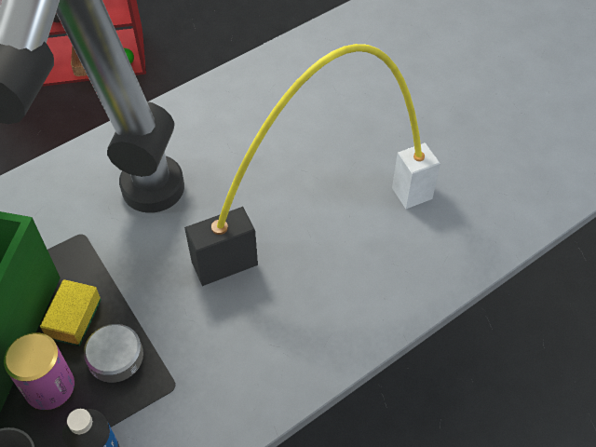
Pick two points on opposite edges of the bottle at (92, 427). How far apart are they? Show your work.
Physical size ≈ 6.0 cm
Edge pixels: (63, 427), (110, 427)
Size in the image = 110 − 63 = 47 px
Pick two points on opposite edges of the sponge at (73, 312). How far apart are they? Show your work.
Physical size ≈ 6.5 cm
Edge pixels: (51, 303), (90, 320)
Size in the image = √((90 − 51)² + (320 − 303)²) = 43 px
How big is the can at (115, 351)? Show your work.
Physical size ≈ 8.3 cm
Edge pixels: (87, 366), (139, 340)
Size in the image = √((139 − 87)² + (366 − 340)²) = 58 px
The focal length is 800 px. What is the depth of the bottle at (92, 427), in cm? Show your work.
Distance from the camera = focal length × physical size ÷ size in the image = 800 × 6.0 ÷ 47 = 102.1 cm
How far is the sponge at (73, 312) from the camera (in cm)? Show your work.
Distance from the camera = focal length × physical size ÷ size in the image = 800 × 6.5 ÷ 43 = 120.9 cm
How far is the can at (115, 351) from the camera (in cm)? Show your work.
Distance from the camera = focal length × physical size ÷ size in the image = 800 × 8.3 ÷ 58 = 114.5 cm
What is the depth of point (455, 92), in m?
1.556
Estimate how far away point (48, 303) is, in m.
1.281
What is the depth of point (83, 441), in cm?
104.6
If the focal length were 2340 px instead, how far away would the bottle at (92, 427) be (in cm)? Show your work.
Distance from the camera = focal length × physical size ÷ size in the image = 2340 × 6.0 ÷ 47 = 298.7 cm
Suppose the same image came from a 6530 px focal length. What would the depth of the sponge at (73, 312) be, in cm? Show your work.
Distance from the camera = focal length × physical size ÷ size in the image = 6530 × 6.5 ÷ 43 = 987.1 cm
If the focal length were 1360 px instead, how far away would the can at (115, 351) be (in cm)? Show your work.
Distance from the camera = focal length × physical size ÷ size in the image = 1360 × 8.3 ÷ 58 = 194.6 cm
